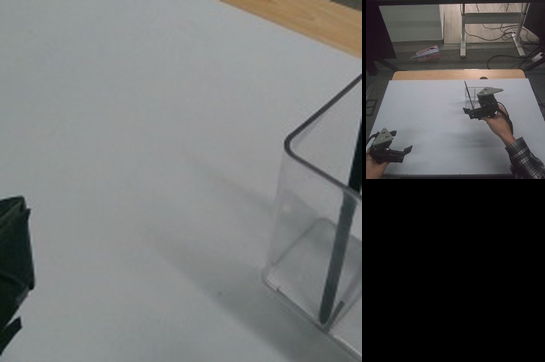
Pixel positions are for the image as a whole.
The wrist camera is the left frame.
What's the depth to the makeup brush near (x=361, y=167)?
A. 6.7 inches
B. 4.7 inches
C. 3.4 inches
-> A
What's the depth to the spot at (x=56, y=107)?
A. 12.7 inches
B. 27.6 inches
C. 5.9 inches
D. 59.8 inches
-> A
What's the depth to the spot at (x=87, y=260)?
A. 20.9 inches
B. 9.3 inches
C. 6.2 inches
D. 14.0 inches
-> B
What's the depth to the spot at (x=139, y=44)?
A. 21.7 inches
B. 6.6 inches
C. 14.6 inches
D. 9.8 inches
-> C
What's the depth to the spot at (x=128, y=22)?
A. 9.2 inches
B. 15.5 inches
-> B
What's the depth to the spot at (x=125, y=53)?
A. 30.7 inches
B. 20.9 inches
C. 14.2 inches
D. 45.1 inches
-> C
